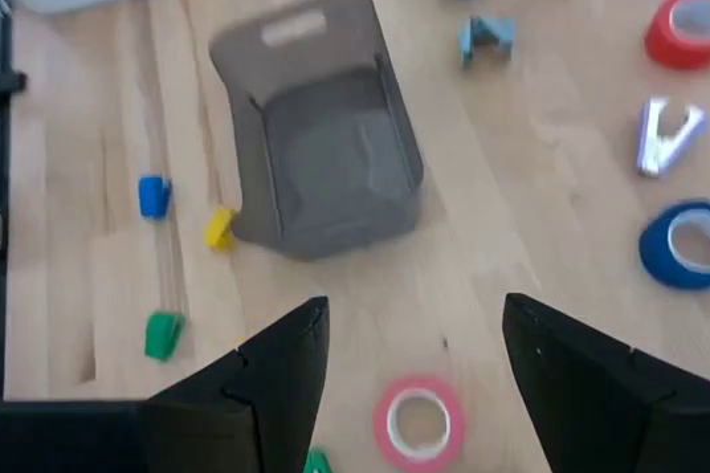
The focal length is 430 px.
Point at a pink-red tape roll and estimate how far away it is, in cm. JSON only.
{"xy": [417, 386], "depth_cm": 30.2}
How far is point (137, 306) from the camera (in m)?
0.381
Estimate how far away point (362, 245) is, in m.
0.358
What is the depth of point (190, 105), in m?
0.441
